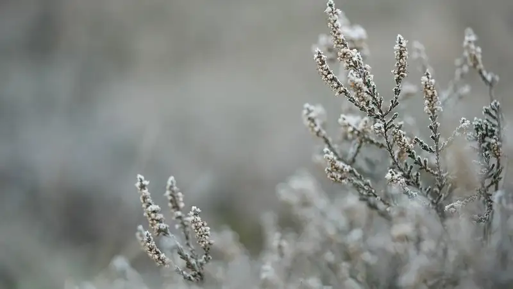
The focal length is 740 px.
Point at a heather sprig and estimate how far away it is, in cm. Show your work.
Pixel: (181, 225)
Endpoints: (140, 175), (203, 279)
Size in the image = √((203 − 140)² + (279 − 175)²) = 122 px
Actual size ≈ 7.5 cm
Distance from the camera = focal length × actual size / size in the image = 740 × 7.5 / 122 = 45.5 cm
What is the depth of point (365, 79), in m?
0.45
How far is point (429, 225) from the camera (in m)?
0.41
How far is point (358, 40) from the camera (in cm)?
56.3
